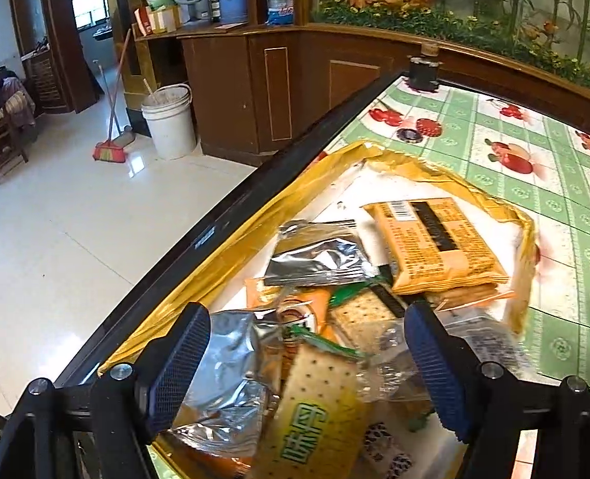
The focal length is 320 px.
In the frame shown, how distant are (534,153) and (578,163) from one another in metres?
0.098

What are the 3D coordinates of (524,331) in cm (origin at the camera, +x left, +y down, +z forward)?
(-17.5, 7.4, 19.1)

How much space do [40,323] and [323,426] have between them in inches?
57.60

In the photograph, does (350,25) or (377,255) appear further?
(350,25)

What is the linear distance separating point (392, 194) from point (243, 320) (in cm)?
19.7

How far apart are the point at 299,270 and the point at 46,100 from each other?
429.5 centimetres

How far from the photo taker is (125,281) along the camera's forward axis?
1.194 meters

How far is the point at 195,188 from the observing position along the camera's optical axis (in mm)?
1595

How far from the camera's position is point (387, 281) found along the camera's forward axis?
213mm

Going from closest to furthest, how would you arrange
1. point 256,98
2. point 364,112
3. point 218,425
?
1. point 218,425
2. point 364,112
3. point 256,98

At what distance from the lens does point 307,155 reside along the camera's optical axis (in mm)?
346

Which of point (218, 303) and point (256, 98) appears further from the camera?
point (256, 98)

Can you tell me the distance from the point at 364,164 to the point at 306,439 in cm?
24.5

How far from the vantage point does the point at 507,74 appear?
0.894 m

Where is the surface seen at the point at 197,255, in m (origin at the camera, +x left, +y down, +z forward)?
(0.082, 0.014, 0.261)

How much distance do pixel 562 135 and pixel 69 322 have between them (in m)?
1.644

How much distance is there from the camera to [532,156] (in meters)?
0.361

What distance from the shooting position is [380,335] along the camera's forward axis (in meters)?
0.166

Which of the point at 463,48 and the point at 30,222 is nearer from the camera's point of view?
the point at 463,48

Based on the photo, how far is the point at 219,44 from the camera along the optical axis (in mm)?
1245

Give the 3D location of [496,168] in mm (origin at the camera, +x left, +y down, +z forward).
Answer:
(-254, -86, 337)

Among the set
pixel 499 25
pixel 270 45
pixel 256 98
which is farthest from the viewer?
pixel 256 98

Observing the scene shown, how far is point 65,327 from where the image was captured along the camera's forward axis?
102.7 cm
